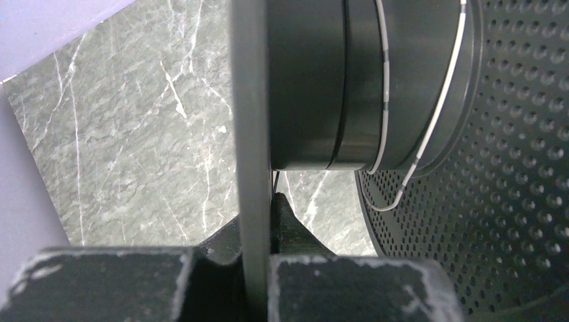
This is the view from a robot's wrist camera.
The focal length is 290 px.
Prompt: Guess how far the spot at pixel x=26, y=54 is from the lens.
Response: 49.4 centimetres

Prompt: The spot at pixel x=233, y=176 to the spot at pixel x=64, y=215, how far?
Response: 30.7 centimetres

Prompt: camera to the spot at pixel x=66, y=202 distance pls
Response: 49.0 centimetres

